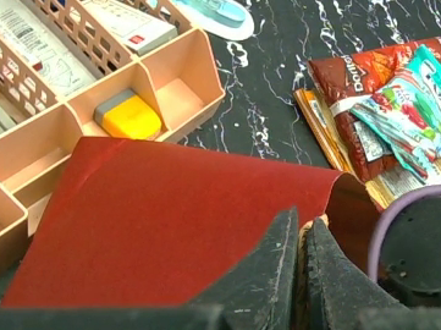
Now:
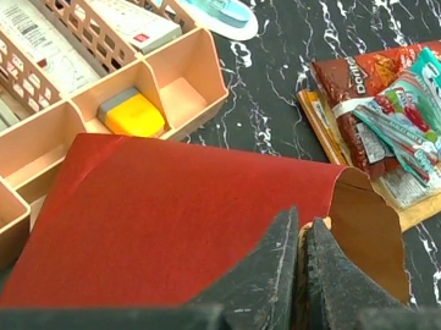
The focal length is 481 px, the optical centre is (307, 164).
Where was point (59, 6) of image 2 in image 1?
[54, 9]
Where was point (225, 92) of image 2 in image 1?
[222, 92]
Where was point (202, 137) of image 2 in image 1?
[199, 138]
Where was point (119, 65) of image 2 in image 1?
[115, 67]
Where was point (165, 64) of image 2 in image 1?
[161, 65]
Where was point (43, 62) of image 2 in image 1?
[38, 66]
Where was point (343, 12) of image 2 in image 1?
[340, 11]
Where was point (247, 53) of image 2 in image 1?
[243, 53]
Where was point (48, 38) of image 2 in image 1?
[43, 41]
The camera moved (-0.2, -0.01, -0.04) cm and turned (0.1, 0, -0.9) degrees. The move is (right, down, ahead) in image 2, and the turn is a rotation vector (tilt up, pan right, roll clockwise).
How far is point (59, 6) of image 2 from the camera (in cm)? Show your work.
In image 1: (54, 9)
Lens distortion: small
Without the rotation = (54, 9) rotated by (-0.1, 0, 0.9) degrees = (57, 6)
Shift in x = 57 - 59 = -2 px, too small to triangulate
Estimated depth ≈ 47.8 cm
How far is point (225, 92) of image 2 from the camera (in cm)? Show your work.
In image 1: (222, 92)
Lens distortion: small
Without the rotation = (222, 92) rotated by (-0.1, 0, 0.9) degrees = (223, 92)
Shift in x = 223 - 225 = -2 px, too small to triangulate
Estimated depth ≈ 52.5 cm
